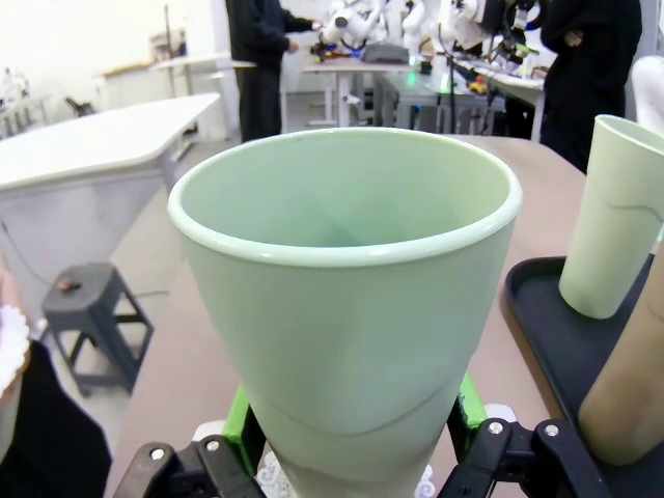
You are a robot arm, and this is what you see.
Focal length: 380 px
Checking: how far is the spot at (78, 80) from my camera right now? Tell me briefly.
The distance from the camera to the spot at (78, 80) is 349.5 cm.
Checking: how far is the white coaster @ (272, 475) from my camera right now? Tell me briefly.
The distance from the camera to the white coaster @ (272, 475) is 18.7 cm.
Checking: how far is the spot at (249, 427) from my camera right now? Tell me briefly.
The distance from the camera to the spot at (249, 427) is 10.7 cm.
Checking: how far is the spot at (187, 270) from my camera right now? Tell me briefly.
The distance from the camera to the spot at (187, 270) is 34.4 cm.
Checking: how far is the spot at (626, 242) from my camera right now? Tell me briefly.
The distance from the camera to the spot at (626, 242) is 21.9 cm.
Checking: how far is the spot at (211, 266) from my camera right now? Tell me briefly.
The distance from the camera to the spot at (211, 266) is 6.2 cm.
